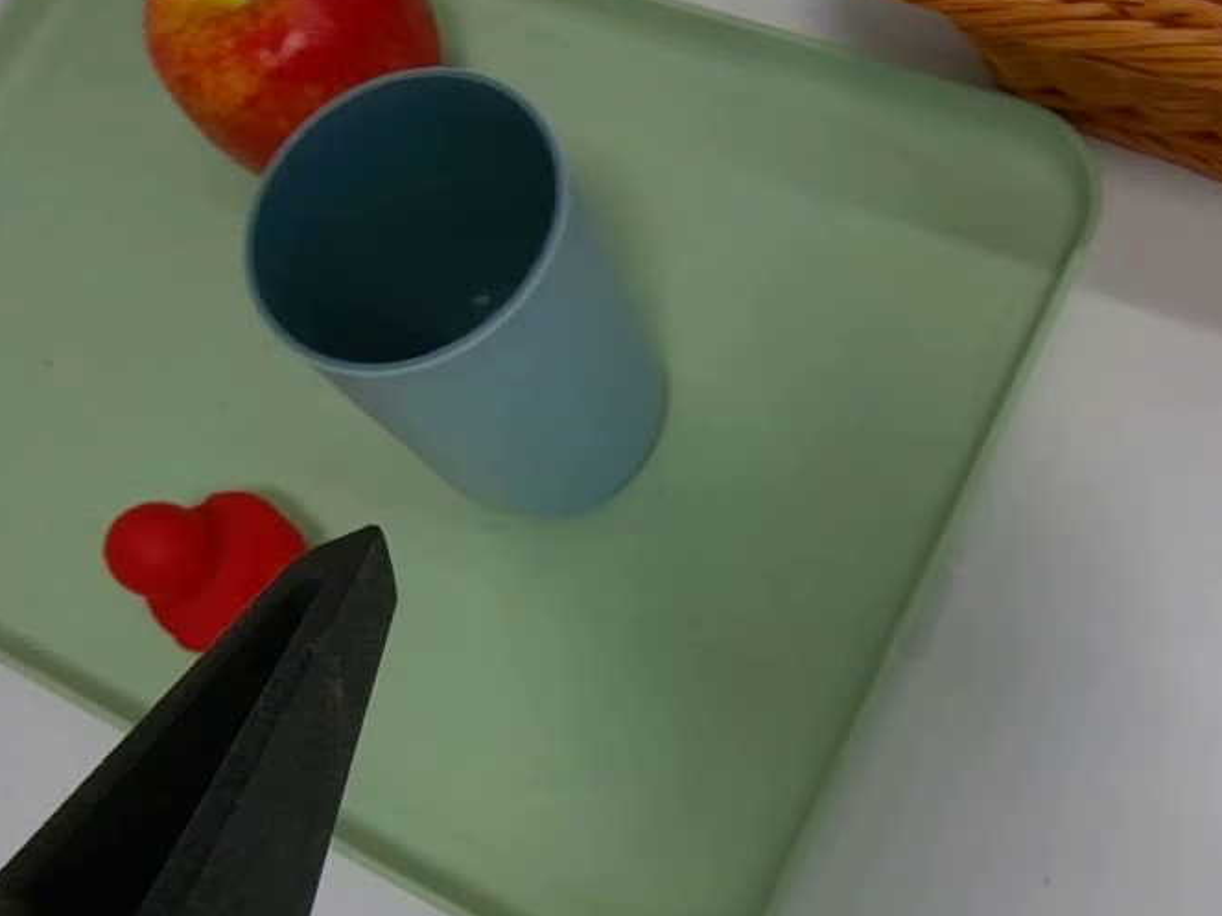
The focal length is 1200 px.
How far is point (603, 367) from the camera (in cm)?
28.1
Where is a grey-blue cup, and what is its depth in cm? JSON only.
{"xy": [432, 273], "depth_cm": 30.4}
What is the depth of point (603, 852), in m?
0.310
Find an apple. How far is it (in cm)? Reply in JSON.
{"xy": [284, 21], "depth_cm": 31.9}
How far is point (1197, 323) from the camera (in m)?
0.324
